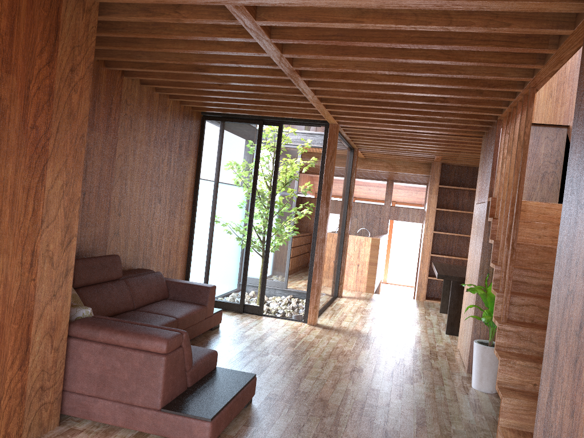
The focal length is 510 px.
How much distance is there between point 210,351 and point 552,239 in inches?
110

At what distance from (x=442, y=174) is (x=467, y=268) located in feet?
11.6

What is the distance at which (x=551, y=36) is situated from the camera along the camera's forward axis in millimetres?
2642

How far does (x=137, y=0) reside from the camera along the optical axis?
2.59 metres

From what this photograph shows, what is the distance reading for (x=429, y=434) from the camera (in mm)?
3172

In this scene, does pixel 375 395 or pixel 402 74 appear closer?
pixel 402 74

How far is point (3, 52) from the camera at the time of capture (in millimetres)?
2128

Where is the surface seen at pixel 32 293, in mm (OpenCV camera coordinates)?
(-1301, 350, 2454)

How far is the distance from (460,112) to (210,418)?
10.5ft

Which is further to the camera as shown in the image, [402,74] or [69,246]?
[402,74]

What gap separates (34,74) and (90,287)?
197 centimetres

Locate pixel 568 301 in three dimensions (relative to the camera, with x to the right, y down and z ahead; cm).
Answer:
(105, 31, 199)

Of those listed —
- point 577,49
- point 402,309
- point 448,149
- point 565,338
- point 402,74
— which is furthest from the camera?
point 402,309

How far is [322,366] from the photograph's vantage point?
170 inches

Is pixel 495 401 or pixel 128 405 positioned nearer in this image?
pixel 128 405

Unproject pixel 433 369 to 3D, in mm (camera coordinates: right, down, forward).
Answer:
(1204, 1334, 4561)

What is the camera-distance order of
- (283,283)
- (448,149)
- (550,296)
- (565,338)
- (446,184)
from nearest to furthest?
(565,338) < (550,296) < (448,149) < (283,283) < (446,184)

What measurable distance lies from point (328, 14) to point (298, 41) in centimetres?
38

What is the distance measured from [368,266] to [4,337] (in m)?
6.72

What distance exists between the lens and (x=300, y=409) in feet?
11.0

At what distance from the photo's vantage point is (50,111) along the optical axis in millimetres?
2434

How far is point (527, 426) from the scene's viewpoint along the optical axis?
295 cm

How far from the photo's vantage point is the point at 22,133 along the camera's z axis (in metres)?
2.28
